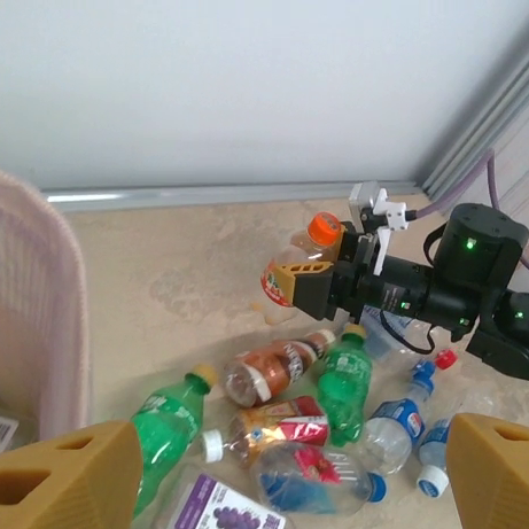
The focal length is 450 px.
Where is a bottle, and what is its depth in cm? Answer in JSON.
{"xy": [169, 419], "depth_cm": 41.9}
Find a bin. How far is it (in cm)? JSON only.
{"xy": [6, 326], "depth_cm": 27.5}
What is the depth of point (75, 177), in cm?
67.8
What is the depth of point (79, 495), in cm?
6.9
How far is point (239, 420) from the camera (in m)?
0.45
